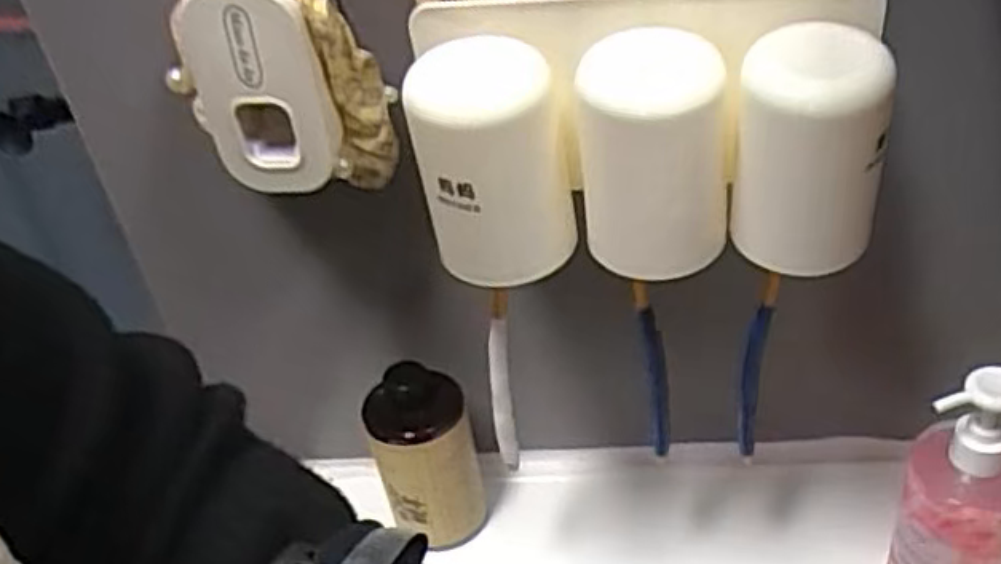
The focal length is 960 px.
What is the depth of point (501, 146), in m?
0.39
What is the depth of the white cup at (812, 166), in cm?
40.8
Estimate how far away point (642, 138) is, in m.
0.39
